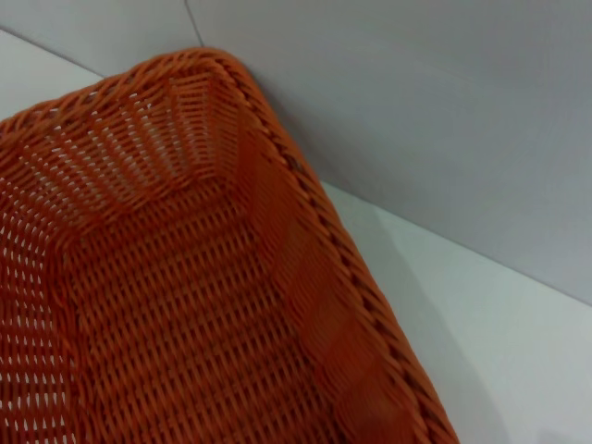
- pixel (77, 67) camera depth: 488 millimetres
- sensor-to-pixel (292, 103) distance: 331 millimetres
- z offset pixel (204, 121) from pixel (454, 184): 56 millimetres
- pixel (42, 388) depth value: 315 millimetres
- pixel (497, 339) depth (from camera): 321 millimetres
